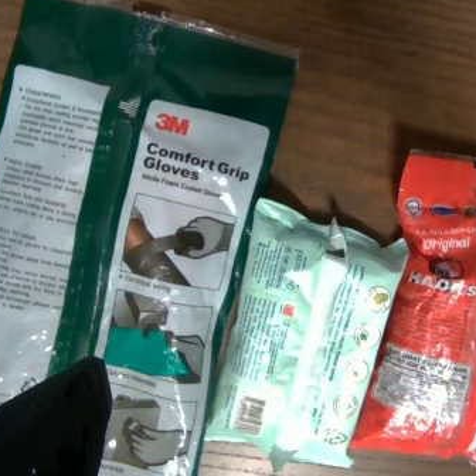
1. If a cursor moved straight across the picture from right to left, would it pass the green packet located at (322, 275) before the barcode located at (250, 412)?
Yes.
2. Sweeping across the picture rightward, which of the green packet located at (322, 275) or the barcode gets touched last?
The green packet.
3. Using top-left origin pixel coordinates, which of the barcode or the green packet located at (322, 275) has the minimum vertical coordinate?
The green packet.
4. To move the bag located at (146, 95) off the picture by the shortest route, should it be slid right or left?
Left.
